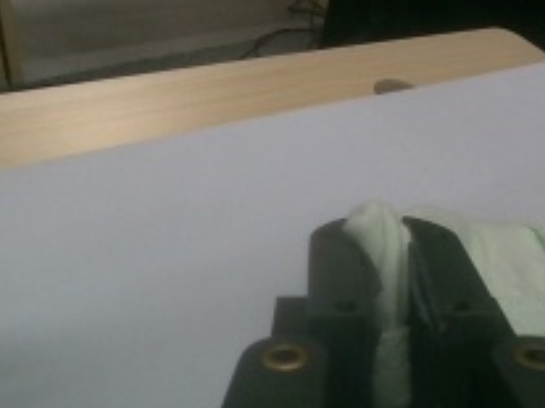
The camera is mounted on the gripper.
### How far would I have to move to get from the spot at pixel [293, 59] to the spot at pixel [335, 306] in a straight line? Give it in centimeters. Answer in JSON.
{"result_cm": 45.8}

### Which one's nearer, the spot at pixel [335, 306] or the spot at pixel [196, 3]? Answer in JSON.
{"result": "spot at pixel [335, 306]"}

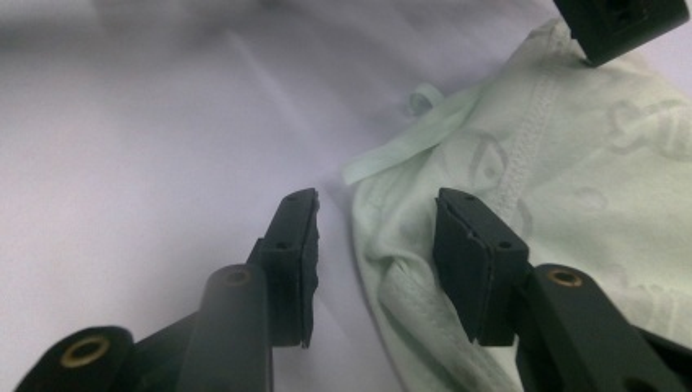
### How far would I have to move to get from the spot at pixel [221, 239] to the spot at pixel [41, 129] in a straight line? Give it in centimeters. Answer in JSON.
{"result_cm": 8.8}

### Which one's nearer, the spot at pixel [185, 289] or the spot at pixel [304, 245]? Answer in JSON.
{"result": "spot at pixel [304, 245]"}

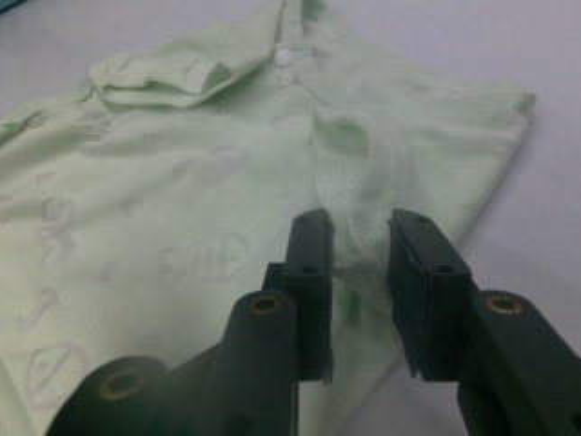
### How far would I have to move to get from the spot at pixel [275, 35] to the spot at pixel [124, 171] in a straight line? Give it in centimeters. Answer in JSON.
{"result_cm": 9.5}

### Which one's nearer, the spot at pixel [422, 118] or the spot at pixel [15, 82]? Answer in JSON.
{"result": "spot at pixel [422, 118]"}

